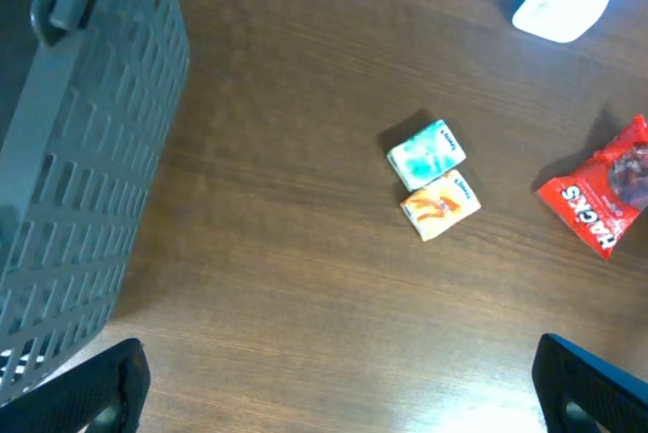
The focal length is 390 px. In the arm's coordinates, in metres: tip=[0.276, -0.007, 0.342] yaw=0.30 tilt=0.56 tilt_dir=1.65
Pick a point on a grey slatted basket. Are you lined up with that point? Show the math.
Grey slatted basket: pixel (56, 174)
Where the gripper would land: (300, 275)
Offset right in the image ≈ -0.145 m
Offset up in the image ≈ 0.068 m
Image right, in the arm's axes = (cos(yaw), sin(yaw)) = (cos(0.30), sin(0.30)) = (0.955, 0.296)
Image up, in the arm's axes = (-sin(yaw), cos(yaw)) = (-0.296, 0.955)
Move = offset right · image right + offset up · image up = -0.145 · (0.955, 0.296) + 0.068 · (-0.296, 0.955) = (-0.159, 0.022) m
Goal = tip + move = (0.276, -0.007) + (-0.159, 0.022) = (0.117, 0.015) m
Distance to move = √((-0.159)² + 0.022²) = 0.161 m
Lined up (within 0.02 m)? 0.161 ≥ 0.02, so no
